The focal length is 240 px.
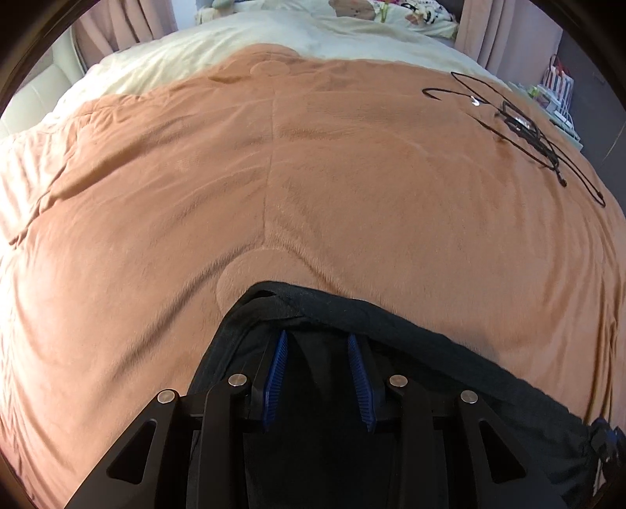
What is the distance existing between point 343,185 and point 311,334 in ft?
0.304

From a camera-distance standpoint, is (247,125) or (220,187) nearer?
(220,187)

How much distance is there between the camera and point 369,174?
0.489ft

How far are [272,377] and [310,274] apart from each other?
0.198ft

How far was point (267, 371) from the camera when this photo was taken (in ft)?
0.254

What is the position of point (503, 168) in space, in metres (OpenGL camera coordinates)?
(0.182, 0.095, -0.162)

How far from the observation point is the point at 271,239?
13.1cm

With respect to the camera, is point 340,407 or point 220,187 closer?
point 340,407

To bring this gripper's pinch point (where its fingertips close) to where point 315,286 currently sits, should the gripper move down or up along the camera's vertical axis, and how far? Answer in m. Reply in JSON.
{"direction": "up", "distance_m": 0.025}

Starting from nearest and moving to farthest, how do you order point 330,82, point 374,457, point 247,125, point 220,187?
1. point 374,457
2. point 220,187
3. point 247,125
4. point 330,82

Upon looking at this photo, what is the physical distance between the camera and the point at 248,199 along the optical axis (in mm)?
142

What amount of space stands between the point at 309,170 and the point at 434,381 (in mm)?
147

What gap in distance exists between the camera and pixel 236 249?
129 mm

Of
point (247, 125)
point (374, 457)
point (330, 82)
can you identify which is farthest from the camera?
point (330, 82)

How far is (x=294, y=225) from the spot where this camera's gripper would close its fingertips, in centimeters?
5.9

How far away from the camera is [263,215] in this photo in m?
0.137

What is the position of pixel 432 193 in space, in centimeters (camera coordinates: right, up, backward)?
(8.1, 5.0, -14.4)

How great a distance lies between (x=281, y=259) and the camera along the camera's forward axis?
0.418 feet

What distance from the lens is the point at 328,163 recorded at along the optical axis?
0.153 metres

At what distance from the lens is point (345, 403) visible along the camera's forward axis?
98 millimetres

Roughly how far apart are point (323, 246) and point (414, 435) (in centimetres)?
10.1

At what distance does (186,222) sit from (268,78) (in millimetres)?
221

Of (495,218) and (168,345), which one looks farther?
(495,218)

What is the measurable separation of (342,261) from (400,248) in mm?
34

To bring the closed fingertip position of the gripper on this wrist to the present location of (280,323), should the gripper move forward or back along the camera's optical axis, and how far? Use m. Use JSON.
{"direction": "back", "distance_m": 0.023}

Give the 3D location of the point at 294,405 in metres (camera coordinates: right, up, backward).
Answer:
(-0.009, -0.065, -0.099)

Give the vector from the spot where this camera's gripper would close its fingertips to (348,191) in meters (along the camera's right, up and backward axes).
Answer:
(0.021, 0.082, -0.013)
